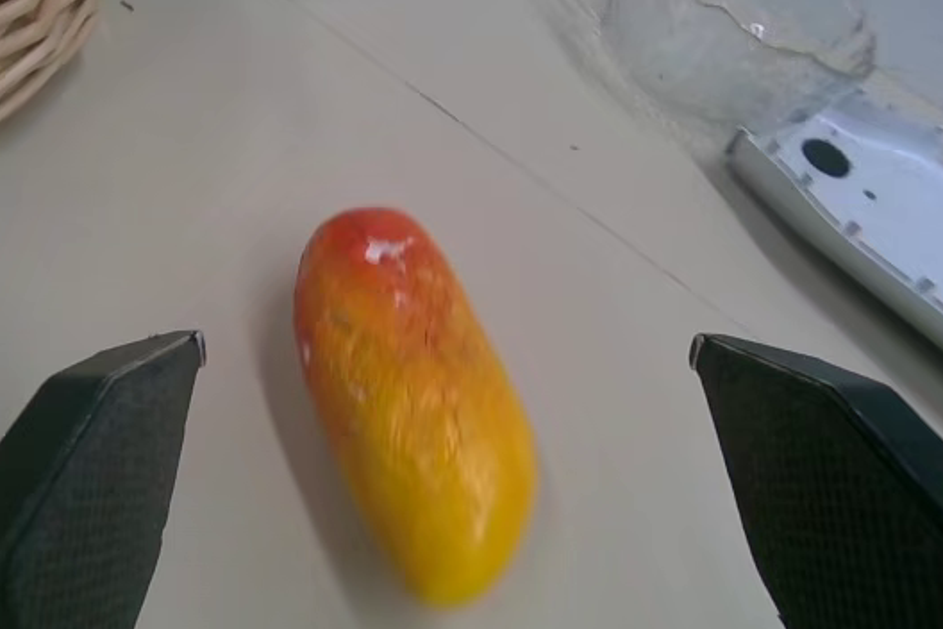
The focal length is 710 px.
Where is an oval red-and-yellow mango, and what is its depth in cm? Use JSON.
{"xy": [415, 399], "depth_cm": 18.2}
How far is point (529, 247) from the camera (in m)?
0.291
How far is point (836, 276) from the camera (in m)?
0.336
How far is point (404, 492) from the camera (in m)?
0.173
